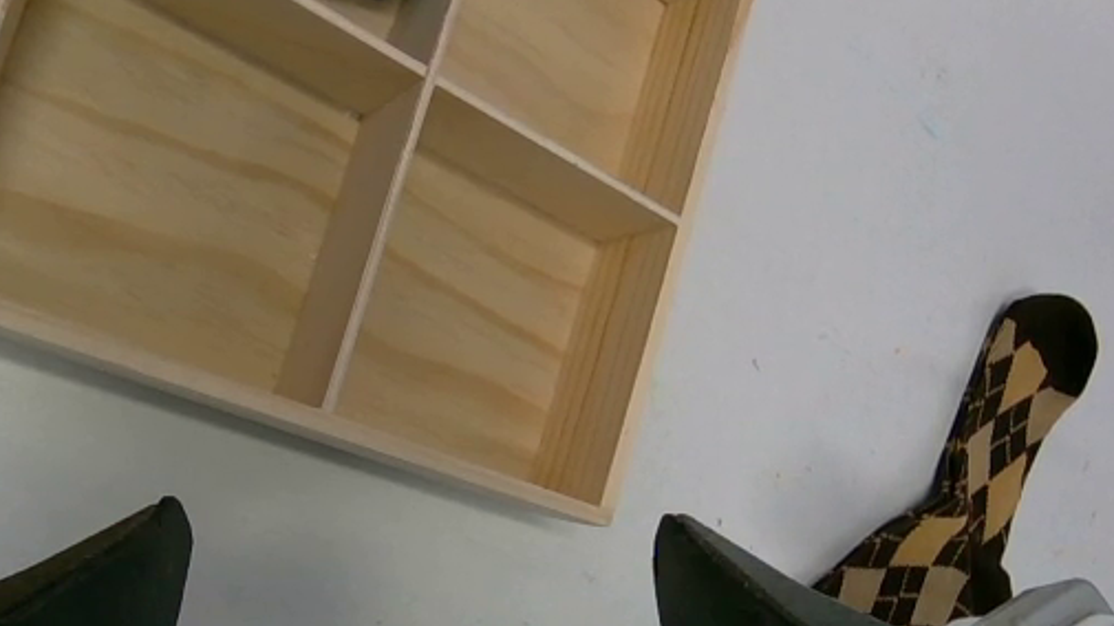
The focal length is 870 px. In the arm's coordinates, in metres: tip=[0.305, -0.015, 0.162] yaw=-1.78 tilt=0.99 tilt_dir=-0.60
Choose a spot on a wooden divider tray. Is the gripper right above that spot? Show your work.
Wooden divider tray: at (76, 122)
Going straight down, the gripper lands at: (202, 478)
Offset right in the picture ≈ -0.040 m
Offset up in the picture ≈ 0.107 m
Picture right, in the arm's axes = (cos(yaw), sin(yaw)) = (cos(-1.78), sin(-1.78)) = (-0.208, -0.978)
Picture up, in the arm's axes = (-sin(yaw), cos(yaw)) = (0.978, -0.208)
Move = offset right * picture right + offset up * picture up = -0.040 * (-0.208, -0.978) + 0.107 * (0.978, -0.208) = (0.113, 0.017) m
Target = tip + move = (0.305, -0.015) + (0.113, 0.017) = (0.418, 0.002) m
Length of the move = sqrt(0.113^2 + 0.017^2) = 0.114 m
Lined up (within 0.02 m)? 0.114 >= 0.02, so no
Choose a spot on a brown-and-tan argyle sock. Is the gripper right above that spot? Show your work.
Brown-and-tan argyle sock: at (925, 574)
Going straight down, the gripper lands at: (202, 478)
Offset right in the picture ≈ 0.352 m
Offset up in the picture ≈ -0.052 m
Picture right, in the arm's axes = (cos(yaw), sin(yaw)) = (cos(-1.78), sin(-1.78)) = (-0.208, -0.978)
Picture up, in the arm's axes = (-sin(yaw), cos(yaw)) = (0.978, -0.208)
Move = offset right * picture right + offset up * picture up = 0.352 * (-0.208, -0.978) + (-0.052) * (0.978, -0.208) = (-0.124, -0.333) m
Target = tip + move = (0.305, -0.015) + (-0.124, -0.333) = (0.181, -0.348) m
Length of the move = sqrt((-0.124)^2 + (-0.333)^2) = 0.355 m
Lined up (within 0.02 m)? 0.355 >= 0.02, so no
